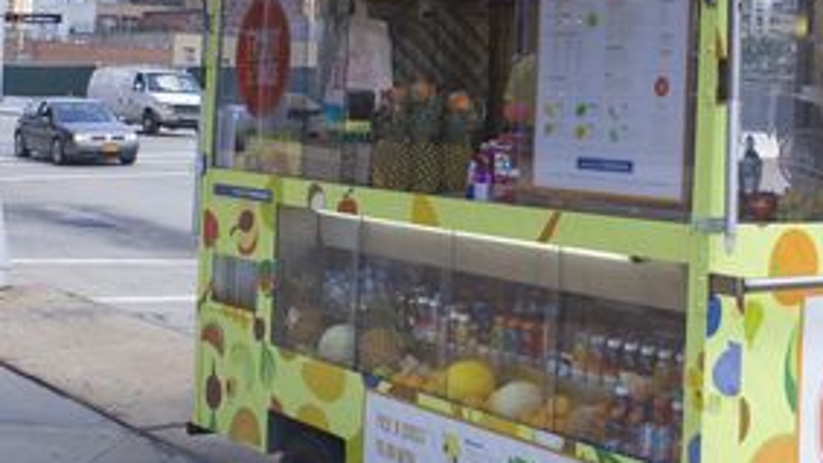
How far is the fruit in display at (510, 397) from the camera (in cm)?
484.8
